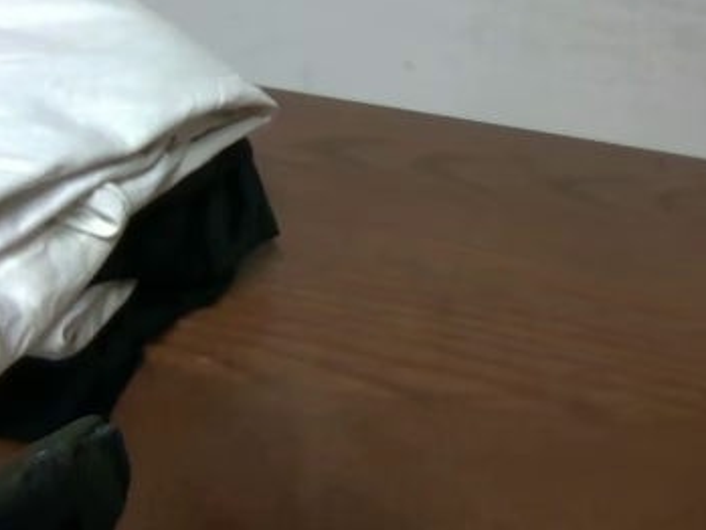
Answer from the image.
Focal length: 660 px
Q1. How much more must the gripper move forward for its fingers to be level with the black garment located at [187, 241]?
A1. ~21 cm.

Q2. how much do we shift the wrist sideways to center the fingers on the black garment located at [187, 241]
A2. Left 12 cm.

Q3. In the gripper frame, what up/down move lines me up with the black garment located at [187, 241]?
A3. Down 8 cm.

